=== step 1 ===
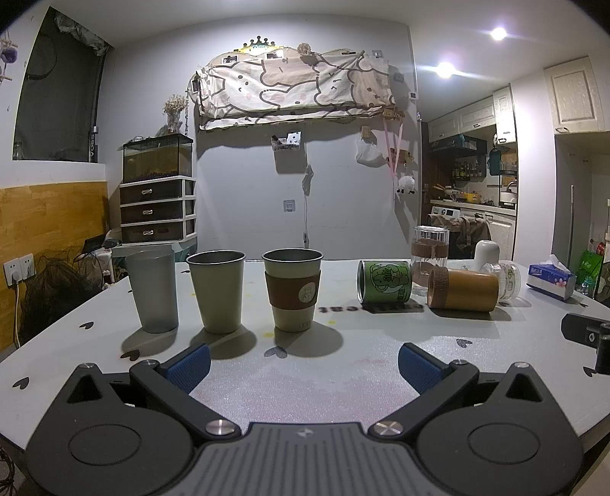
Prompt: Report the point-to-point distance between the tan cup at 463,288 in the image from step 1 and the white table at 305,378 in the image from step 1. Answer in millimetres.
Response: approximately 297 mm

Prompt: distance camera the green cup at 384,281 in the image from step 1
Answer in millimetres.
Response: approximately 447 mm

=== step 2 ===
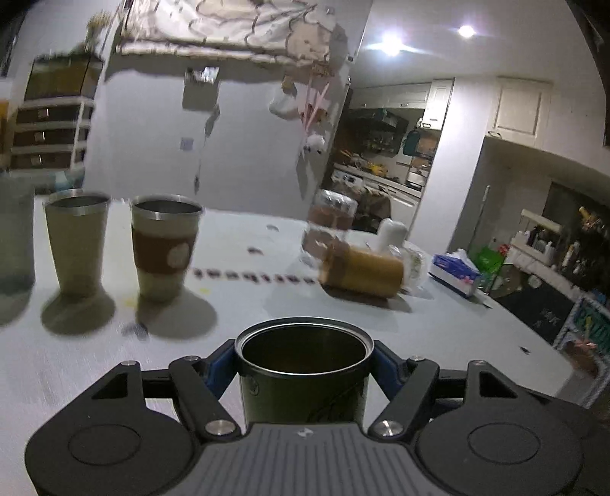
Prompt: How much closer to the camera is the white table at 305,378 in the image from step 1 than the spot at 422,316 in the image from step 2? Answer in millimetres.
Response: 143 mm

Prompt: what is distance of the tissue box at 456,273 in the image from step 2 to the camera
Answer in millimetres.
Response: approximately 573 mm

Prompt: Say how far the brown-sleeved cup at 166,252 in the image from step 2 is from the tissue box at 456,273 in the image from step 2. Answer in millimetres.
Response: approximately 570 mm

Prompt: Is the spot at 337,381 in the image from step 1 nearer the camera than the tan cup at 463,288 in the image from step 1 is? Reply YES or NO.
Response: YES

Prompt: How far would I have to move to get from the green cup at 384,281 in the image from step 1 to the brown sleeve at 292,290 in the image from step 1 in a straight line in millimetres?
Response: approximately 167 mm

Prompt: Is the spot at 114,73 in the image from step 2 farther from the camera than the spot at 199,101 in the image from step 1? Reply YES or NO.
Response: NO

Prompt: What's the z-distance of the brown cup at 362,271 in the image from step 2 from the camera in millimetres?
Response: approximately 408 mm

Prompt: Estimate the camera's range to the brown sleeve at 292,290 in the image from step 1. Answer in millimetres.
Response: approximately 360 mm

